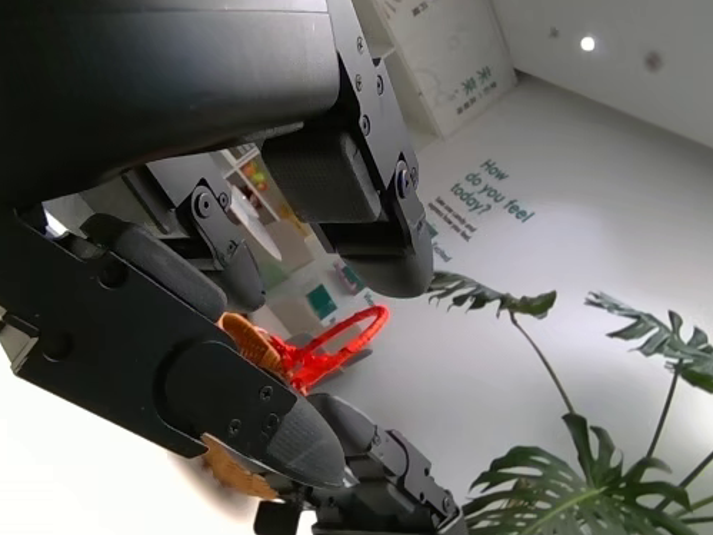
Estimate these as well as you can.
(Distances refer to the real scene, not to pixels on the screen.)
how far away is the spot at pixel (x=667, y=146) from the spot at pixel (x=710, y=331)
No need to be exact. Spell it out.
Four feet
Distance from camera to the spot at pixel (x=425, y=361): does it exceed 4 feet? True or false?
True
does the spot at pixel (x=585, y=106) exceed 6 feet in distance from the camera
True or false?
True
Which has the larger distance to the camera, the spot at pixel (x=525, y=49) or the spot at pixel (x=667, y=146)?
The spot at pixel (x=525, y=49)
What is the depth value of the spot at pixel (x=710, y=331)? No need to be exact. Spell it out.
Eight feet
